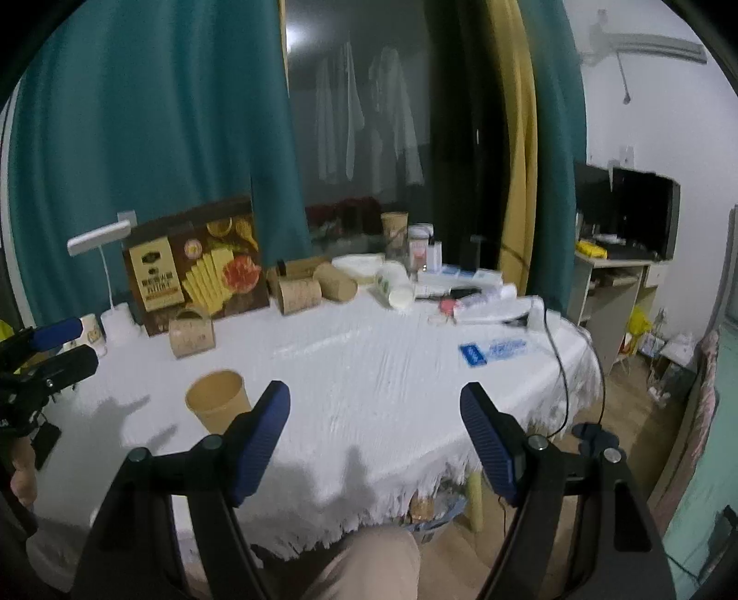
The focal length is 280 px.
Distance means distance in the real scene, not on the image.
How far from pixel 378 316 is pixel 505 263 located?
0.66 m

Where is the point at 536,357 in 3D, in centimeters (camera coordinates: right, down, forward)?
(24.6, 7.3, 37.1)

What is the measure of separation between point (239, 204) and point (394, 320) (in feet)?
1.32

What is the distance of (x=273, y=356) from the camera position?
1.457 ft

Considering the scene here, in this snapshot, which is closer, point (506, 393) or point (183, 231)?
point (506, 393)

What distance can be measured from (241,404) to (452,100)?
1322 mm

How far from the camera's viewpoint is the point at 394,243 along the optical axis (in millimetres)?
744

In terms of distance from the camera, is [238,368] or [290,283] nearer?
[238,368]

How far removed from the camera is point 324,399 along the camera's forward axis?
34.6 cm

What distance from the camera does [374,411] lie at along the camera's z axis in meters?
0.32

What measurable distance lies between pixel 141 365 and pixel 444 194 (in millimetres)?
1301

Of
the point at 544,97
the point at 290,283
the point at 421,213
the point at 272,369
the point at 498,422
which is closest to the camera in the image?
the point at 498,422

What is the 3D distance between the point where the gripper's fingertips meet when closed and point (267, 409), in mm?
53

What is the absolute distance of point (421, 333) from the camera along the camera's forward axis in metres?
0.47

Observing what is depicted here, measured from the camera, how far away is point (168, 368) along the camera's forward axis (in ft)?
1.36

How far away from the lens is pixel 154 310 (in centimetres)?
51.2

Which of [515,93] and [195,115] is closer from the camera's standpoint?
[195,115]

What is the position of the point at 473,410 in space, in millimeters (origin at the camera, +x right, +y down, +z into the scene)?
(39, 39, 100)

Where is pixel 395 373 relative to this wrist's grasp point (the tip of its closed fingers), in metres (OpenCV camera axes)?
(0.030, 0.053, 0.255)

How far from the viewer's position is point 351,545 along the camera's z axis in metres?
0.29

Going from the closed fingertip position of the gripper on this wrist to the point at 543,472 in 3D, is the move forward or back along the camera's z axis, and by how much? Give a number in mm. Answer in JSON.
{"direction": "back", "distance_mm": 72}

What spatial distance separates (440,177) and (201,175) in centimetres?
102.7

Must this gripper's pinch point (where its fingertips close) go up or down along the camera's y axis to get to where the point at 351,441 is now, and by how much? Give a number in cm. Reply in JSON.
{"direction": "down", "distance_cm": 10.8}

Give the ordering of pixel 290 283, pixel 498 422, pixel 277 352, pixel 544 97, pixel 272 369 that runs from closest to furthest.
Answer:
pixel 498 422 → pixel 272 369 → pixel 277 352 → pixel 290 283 → pixel 544 97

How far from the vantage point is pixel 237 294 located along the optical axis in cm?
58.6

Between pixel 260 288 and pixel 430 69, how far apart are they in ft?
4.20

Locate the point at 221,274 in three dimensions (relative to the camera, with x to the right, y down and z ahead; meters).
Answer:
(-0.332, -0.074, 0.555)
